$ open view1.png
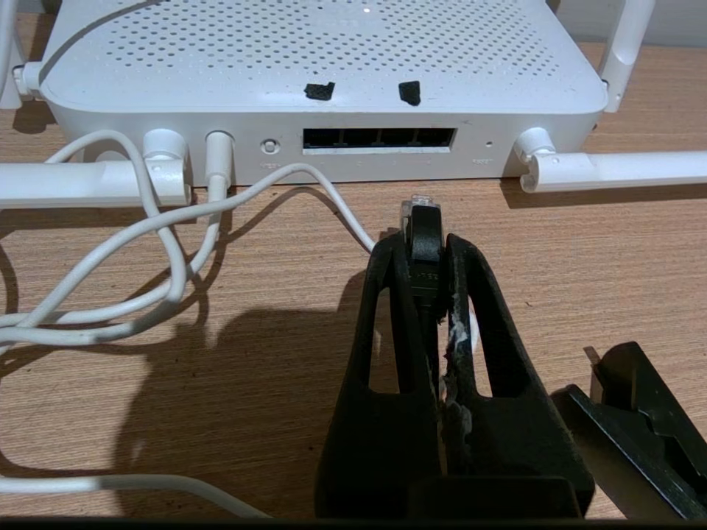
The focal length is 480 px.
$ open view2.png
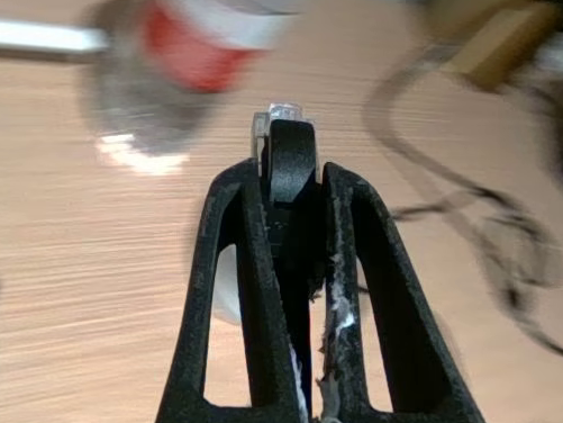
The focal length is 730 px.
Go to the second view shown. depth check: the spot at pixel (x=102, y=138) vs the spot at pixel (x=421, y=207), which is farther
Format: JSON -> {"result": "spot at pixel (x=421, y=207)"}
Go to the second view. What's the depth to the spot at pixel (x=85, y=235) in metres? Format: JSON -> {"result_m": 0.380}
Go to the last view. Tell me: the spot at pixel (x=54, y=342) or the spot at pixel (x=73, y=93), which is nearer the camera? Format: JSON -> {"result": "spot at pixel (x=54, y=342)"}
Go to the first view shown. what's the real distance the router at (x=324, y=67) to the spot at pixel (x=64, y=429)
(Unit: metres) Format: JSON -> {"result_m": 0.134}
